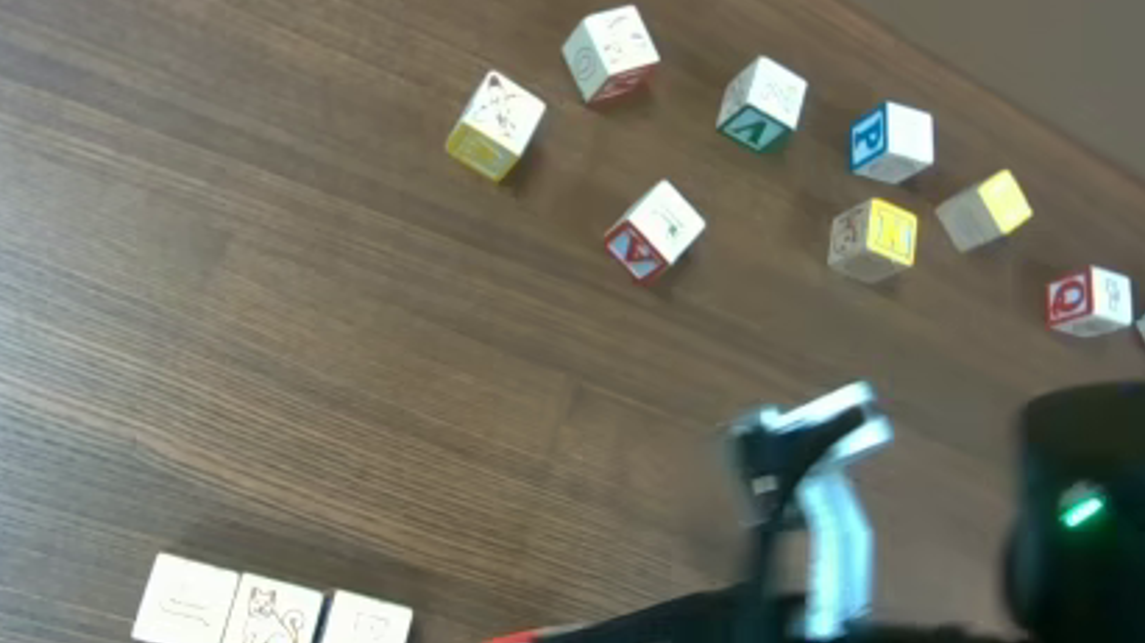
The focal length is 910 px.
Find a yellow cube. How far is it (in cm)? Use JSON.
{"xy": [873, 229], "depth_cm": 45.2}
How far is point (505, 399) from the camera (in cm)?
39.9
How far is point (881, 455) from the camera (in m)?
0.46
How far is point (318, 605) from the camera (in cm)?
32.7
